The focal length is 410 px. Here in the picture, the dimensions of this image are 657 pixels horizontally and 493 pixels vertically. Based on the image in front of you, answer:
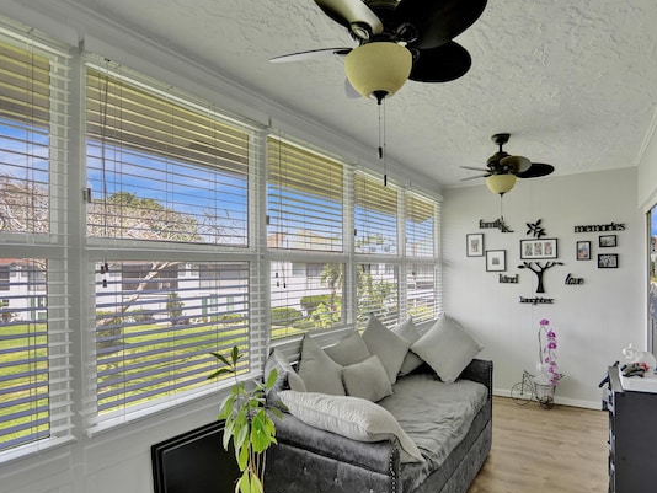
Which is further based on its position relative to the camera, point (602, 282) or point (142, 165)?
point (602, 282)

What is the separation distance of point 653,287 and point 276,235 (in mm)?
2415

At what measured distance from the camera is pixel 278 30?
6.40ft

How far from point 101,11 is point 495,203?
451 cm

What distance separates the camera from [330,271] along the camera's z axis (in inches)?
133

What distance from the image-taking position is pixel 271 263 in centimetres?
276

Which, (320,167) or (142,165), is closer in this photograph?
(142,165)

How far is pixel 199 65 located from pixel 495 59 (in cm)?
157

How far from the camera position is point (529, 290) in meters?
4.84

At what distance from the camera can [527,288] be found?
4855mm

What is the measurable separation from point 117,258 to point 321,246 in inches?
64.2

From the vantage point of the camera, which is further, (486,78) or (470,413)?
(470,413)

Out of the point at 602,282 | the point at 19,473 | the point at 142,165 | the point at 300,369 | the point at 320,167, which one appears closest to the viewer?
the point at 19,473

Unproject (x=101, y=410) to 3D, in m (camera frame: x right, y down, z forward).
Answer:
(-0.99, 0.72, 1.82)

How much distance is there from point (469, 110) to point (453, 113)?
0.11 m

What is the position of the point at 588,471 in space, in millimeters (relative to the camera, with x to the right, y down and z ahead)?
(2014, 1743, 3035)

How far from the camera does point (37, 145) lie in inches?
66.2

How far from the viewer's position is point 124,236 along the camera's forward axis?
1.96m

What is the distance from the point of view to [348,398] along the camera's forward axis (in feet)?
6.65

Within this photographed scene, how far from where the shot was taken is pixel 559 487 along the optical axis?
2.81 meters

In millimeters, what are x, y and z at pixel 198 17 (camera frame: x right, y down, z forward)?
(-567, -1003, 1878)

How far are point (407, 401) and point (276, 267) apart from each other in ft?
4.69

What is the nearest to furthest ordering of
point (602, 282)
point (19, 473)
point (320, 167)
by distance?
point (19, 473)
point (320, 167)
point (602, 282)
